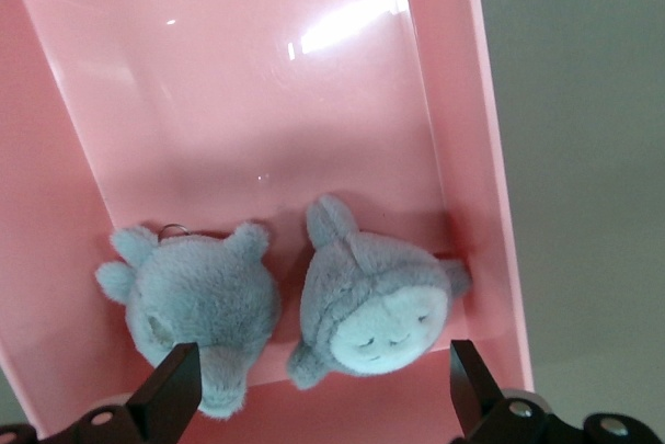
Q: so is the plush toy at (378, 296) left of the tool tip or what
(yes/no)
A: No.
Q: Could you estimate how far the pink bin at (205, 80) is from the fingertips of the gripper?
A: 0.176 m.
Q: Can you tell how far the plush toy at (378, 296) is from the camera?
A: 0.221 m.
